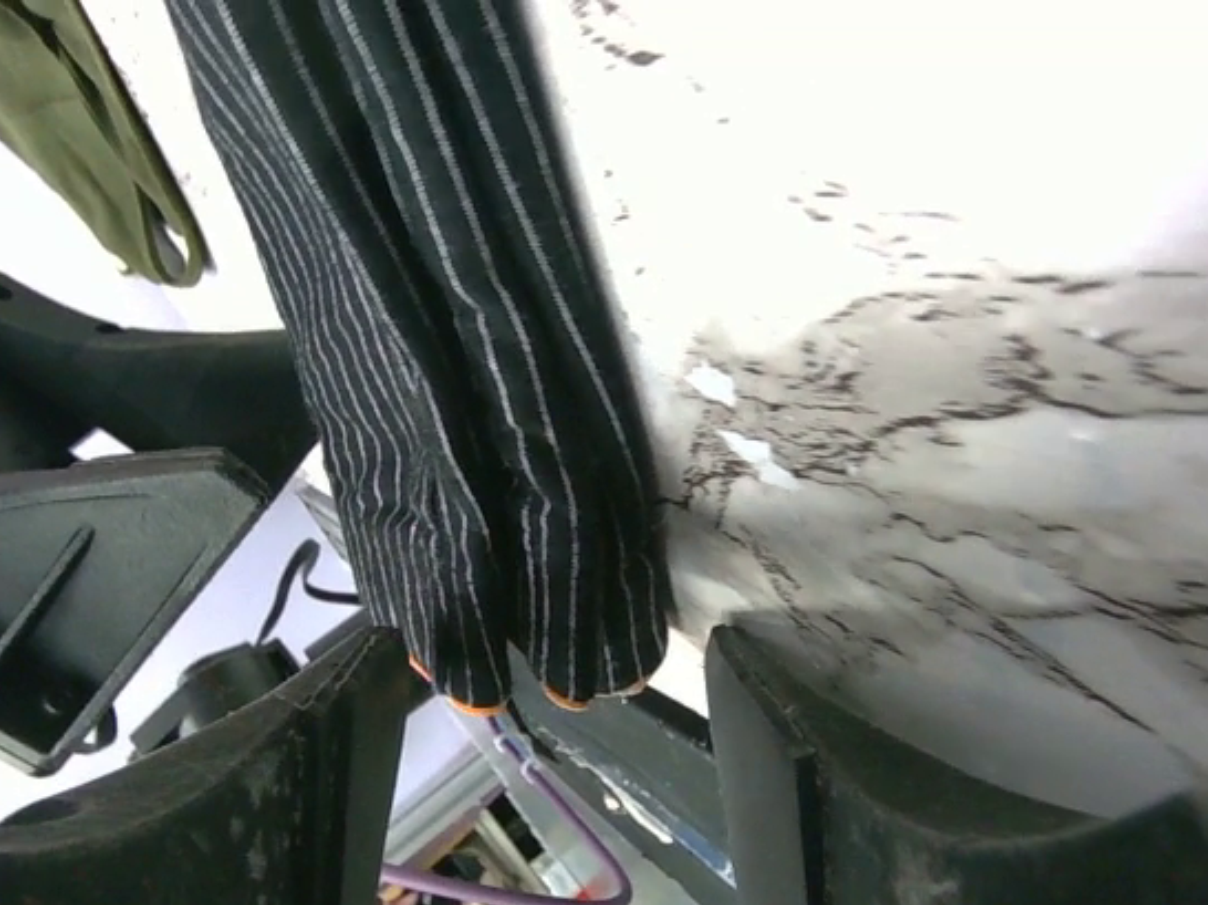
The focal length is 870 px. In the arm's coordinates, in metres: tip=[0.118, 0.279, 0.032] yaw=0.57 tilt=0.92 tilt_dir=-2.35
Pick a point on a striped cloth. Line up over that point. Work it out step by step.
Striped cloth: at (381, 131)
Going straight down, the gripper lands at: (665, 573)
Offset right in the image ≈ -0.037 m
Offset up in the image ≈ 0.076 m
Image right, in the arm's axes = (cos(yaw), sin(yaw)) = (cos(0.57), sin(0.57)) = (0.842, 0.540)
Image up, in the arm's axes = (-sin(yaw), cos(yaw)) = (-0.540, 0.842)
Move = offset right * image right + offset up * image up = -0.037 * (0.842, 0.540) + 0.076 * (-0.540, 0.842) = (-0.072, 0.044) m
Goal = tip + move = (0.118, 0.279) + (-0.072, 0.044) = (0.046, 0.323) m
Distance to move = sqrt((-0.072)^2 + 0.044^2) = 0.084 m
Already lined up (within 0.02 m)? 0.084 >= 0.02, so no
